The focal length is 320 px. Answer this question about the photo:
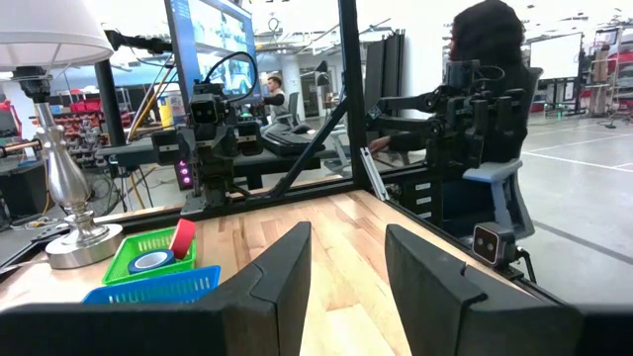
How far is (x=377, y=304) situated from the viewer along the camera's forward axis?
34.7 centimetres

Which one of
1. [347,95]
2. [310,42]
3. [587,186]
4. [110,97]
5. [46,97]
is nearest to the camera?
[46,97]

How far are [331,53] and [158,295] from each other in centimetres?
374.3

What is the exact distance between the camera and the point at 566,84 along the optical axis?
416.5cm

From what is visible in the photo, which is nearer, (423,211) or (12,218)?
(423,211)

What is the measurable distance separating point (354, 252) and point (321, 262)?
51mm

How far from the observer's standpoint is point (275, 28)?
141.68 inches

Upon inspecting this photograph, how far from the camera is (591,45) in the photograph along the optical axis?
12.997 feet

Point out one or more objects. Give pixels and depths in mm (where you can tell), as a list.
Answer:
- blue roll (150,260): 468 mm
- monitor (208,40)
- red roll (182,237): 497 mm

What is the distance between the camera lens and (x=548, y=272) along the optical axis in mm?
1640

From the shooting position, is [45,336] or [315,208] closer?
[45,336]

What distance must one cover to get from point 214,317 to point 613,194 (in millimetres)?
3209

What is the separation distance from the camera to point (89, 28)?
0.467m

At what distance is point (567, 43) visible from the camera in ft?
13.106

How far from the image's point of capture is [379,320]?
12.66 inches

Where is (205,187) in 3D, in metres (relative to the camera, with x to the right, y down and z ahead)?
(-0.248, 0.013, 0.695)

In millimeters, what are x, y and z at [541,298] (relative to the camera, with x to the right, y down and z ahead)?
(227, 119, 324)

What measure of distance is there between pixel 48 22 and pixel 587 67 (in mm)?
5379
